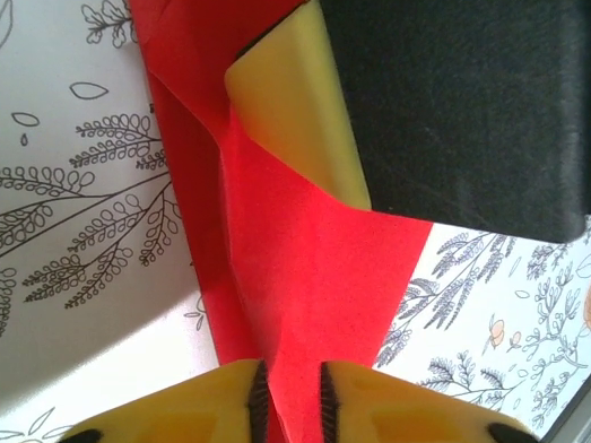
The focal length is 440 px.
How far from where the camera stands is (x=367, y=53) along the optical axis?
6.1 cm

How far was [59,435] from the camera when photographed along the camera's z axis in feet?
0.33

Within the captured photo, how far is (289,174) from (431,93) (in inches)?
2.35

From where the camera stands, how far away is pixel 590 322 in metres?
0.26

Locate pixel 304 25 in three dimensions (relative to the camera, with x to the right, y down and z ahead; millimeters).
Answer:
(1, -28, 62)

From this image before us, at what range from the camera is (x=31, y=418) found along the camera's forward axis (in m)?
0.10

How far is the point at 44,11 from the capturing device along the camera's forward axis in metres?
0.08

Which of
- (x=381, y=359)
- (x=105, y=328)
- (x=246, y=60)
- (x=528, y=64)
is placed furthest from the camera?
(x=381, y=359)

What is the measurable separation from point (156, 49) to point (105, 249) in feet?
0.15

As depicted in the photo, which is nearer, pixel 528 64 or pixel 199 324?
pixel 528 64

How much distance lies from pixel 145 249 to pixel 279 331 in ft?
0.15

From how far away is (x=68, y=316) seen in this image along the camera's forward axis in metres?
0.10

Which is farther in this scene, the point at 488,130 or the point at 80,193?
the point at 80,193

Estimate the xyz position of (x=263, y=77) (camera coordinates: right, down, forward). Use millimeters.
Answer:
(-6, -26, 78)

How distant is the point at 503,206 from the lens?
0.07m

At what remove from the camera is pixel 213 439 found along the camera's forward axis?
6.0 cm

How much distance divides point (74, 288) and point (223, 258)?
0.04m

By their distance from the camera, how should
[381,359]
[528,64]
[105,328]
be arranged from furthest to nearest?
[381,359] > [105,328] > [528,64]

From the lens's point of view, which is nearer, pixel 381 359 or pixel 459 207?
pixel 459 207

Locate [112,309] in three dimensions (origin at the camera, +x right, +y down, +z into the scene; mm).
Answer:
(-42, 20, 101)

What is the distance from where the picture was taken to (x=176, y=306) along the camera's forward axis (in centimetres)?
11.0

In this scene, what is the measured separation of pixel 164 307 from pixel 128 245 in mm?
19

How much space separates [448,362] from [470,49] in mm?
158
